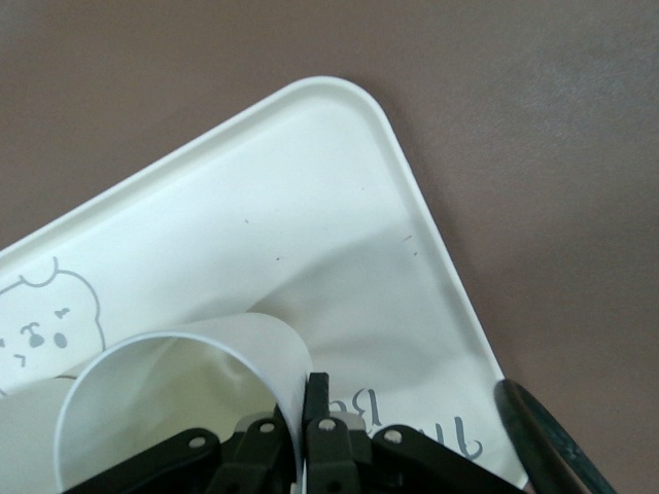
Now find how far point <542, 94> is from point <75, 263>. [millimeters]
approximately 252 millimetres

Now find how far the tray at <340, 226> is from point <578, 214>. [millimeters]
approximately 109 millimetres

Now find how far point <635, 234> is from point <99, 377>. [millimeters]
approximately 224 millimetres

